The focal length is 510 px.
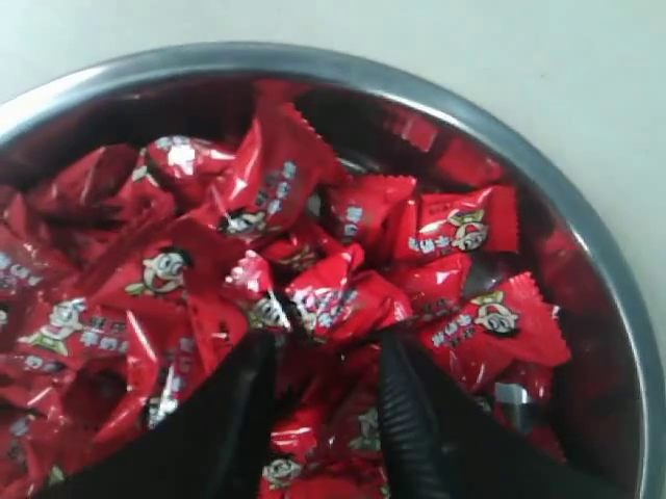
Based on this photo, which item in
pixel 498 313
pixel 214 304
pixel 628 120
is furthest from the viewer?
pixel 628 120

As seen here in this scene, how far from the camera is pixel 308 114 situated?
0.466ft

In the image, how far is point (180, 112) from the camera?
138mm

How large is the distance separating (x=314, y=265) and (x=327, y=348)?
0.078ft

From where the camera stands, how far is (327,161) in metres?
0.14

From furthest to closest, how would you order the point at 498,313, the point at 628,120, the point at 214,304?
the point at 628,120, the point at 498,313, the point at 214,304

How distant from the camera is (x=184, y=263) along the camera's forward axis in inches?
5.13

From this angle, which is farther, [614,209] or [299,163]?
[614,209]

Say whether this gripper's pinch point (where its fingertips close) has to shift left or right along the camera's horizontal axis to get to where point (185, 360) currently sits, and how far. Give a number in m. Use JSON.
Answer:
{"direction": "left", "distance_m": 0.036}

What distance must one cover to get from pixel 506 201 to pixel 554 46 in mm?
61

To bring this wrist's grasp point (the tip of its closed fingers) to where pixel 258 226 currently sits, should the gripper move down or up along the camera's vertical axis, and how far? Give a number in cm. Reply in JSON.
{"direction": "up", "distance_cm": 3.2}

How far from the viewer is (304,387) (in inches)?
5.74

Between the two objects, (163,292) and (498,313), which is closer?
(163,292)

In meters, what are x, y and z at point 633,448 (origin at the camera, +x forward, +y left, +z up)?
(0.152, -0.089, -0.065)

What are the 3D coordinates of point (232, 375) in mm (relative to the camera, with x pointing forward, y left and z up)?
(92, 18, -26)

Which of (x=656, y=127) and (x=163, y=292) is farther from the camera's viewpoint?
(x=656, y=127)

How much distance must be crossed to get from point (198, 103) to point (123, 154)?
0.077 feet

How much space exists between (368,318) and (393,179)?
44 mm

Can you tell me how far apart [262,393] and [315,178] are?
0.06m

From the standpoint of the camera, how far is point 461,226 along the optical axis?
0.495 feet

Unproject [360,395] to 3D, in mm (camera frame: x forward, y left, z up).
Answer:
(143, -8, -47)

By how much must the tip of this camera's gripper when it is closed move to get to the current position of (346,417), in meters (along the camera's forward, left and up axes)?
(0.021, -0.005, -0.020)

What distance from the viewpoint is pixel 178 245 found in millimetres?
130

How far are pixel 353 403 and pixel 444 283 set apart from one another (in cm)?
4.4

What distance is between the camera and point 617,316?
0.472 feet

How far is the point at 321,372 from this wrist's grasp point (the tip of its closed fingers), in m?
0.03

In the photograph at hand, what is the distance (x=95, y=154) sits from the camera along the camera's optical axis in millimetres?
134
